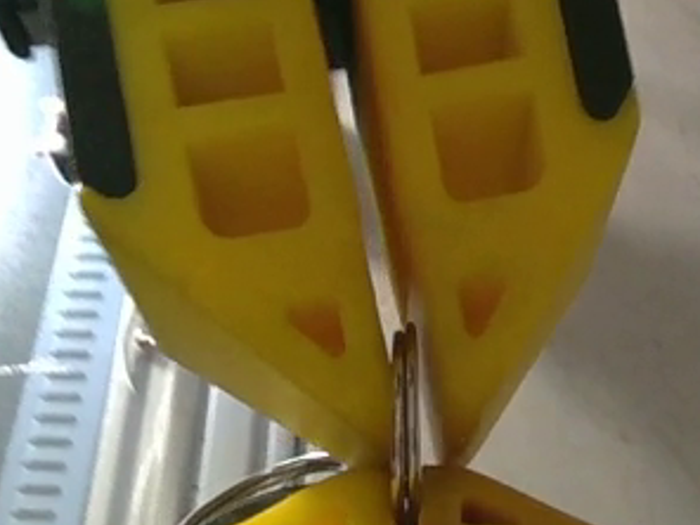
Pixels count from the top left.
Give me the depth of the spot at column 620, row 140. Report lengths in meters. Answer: About 0.090 m.
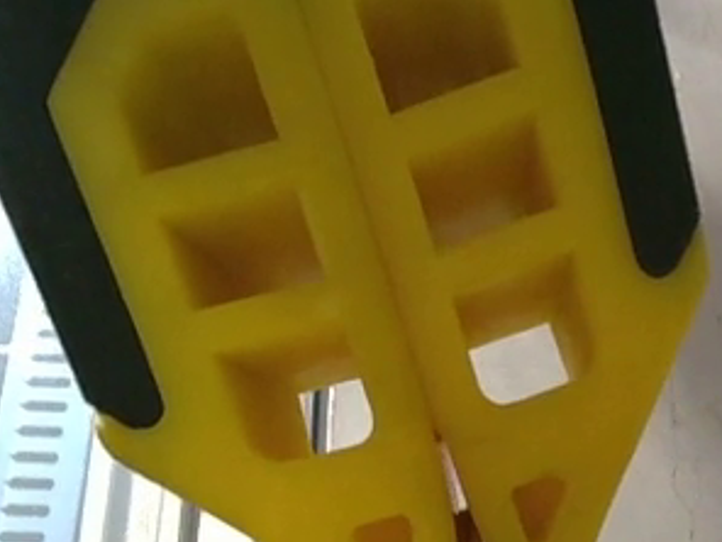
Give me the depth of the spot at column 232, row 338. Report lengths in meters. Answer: About 0.075 m.
